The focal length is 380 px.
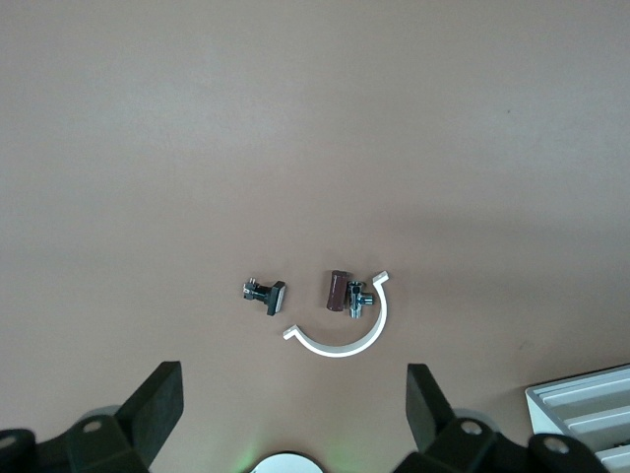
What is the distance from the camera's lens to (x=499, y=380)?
65.6cm

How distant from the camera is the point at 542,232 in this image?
0.601 metres

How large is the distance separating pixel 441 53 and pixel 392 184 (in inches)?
7.89

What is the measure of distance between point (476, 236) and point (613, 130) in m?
0.251

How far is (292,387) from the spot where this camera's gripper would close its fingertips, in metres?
0.543

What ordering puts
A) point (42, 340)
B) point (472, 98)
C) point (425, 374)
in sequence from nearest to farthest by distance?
point (425, 374), point (472, 98), point (42, 340)

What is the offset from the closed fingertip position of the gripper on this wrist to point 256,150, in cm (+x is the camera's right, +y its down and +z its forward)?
(-8.5, -20.2, 42.4)

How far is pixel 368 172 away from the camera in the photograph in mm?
590

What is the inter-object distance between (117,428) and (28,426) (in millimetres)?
820

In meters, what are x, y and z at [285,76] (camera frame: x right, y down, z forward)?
(-0.048, -0.244, 0.565)

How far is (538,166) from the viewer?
1.904 feet

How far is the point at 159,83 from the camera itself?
1.876 ft

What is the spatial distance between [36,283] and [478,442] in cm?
75.4

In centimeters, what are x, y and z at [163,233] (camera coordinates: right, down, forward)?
(-25.1, -1.3, 62.0)

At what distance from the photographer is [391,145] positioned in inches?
22.86

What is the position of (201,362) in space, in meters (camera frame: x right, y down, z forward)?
(-0.204, 0.212, 0.665)

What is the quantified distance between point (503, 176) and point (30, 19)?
29.32 inches

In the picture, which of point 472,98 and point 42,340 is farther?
point 42,340

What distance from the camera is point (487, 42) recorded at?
1.793 feet

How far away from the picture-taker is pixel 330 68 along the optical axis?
1.838ft

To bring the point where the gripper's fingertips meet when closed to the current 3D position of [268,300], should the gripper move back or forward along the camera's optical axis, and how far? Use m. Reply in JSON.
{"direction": "forward", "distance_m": 0.447}

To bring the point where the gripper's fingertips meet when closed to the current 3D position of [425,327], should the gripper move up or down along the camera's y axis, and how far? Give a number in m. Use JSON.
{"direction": "down", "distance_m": 0.084}

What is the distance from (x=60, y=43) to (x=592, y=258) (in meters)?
0.886

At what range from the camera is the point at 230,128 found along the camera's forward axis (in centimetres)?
58.3

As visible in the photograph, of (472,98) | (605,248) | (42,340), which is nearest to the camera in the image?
(472,98)

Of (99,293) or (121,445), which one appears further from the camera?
(99,293)

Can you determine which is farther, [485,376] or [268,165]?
[485,376]
